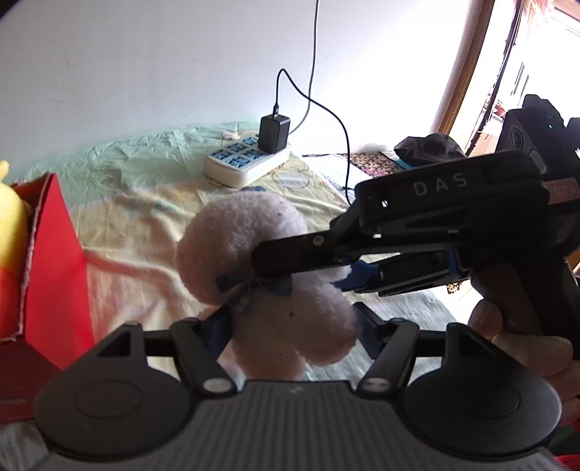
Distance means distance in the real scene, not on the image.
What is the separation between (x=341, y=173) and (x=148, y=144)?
0.52 m

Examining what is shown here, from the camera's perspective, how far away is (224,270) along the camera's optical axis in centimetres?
12.6

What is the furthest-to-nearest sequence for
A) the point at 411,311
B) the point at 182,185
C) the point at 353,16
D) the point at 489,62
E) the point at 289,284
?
the point at 489,62 → the point at 353,16 → the point at 182,185 → the point at 411,311 → the point at 289,284

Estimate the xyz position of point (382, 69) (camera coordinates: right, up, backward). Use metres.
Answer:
(0.277, 0.573, -0.737)

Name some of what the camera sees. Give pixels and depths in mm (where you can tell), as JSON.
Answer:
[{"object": "white power strip", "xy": [246, 163], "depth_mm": 427}, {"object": "black charger", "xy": [274, 133], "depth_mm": 436}, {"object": "white plush rabbit", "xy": [253, 253], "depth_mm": 125}, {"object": "yellow sheet", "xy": [137, 225], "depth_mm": 325}, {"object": "red box", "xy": [47, 253]}]

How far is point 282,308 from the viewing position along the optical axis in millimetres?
122

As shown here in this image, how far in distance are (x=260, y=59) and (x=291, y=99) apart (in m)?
0.16

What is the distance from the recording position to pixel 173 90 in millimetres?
499

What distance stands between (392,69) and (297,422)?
1.00 meters

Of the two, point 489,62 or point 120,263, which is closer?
point 120,263

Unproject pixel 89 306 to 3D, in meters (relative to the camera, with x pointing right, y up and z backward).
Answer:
(-0.229, -0.071, -0.223)

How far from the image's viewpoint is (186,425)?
0.04 meters

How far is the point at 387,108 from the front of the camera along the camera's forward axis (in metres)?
0.87

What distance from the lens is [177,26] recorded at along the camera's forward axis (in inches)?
15.44

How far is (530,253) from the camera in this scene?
0.303 feet

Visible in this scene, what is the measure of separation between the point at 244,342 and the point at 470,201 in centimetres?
11.4

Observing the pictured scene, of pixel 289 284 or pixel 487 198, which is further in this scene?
pixel 289 284

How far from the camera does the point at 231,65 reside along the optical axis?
0.53m
